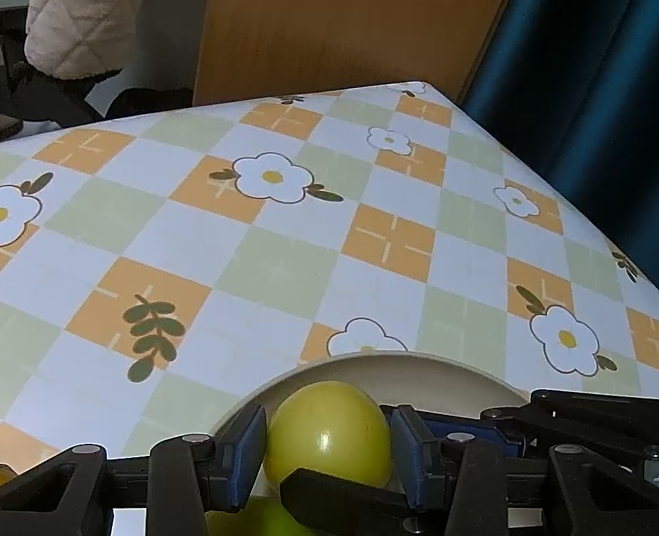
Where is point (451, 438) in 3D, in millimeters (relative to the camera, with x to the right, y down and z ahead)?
(30, 42, 116)

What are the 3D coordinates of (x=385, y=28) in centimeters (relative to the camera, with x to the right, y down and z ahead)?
(6.2, -26.5, 50.6)

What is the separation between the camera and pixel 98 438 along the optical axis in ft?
0.608

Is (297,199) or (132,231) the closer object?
(132,231)

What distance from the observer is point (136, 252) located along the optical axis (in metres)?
0.261

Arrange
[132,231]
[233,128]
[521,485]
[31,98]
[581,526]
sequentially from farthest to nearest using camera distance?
[31,98] → [233,128] → [132,231] → [521,485] → [581,526]

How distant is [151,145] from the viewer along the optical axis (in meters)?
0.331

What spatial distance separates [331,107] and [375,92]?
0.077 metres

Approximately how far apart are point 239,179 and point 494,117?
0.368 m

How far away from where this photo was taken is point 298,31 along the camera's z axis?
503 mm

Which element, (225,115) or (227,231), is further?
(225,115)

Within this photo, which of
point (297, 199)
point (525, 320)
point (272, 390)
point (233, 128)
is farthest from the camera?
point (233, 128)

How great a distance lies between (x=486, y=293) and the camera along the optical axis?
30.8cm

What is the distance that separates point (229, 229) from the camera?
0.290 meters

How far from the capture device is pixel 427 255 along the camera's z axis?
319mm

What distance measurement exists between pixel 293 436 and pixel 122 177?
0.223m

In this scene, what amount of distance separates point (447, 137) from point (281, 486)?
374 millimetres

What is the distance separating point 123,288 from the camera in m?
0.242

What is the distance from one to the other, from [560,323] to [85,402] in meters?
0.285

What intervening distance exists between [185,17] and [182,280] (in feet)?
2.732

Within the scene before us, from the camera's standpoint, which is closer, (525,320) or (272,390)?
(272,390)

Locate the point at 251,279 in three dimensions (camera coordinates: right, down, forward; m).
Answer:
(-0.042, 0.006, 0.268)

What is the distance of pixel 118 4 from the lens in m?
0.552
